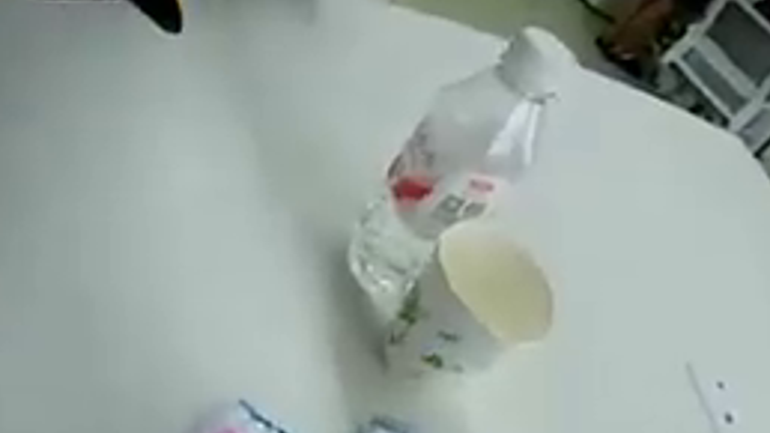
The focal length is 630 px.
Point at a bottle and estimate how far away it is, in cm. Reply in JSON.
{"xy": [461, 159], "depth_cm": 29.9}
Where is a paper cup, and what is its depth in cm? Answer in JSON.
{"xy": [481, 294], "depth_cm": 29.9}
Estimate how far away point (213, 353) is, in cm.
30.2
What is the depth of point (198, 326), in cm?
30.7
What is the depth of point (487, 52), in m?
0.667
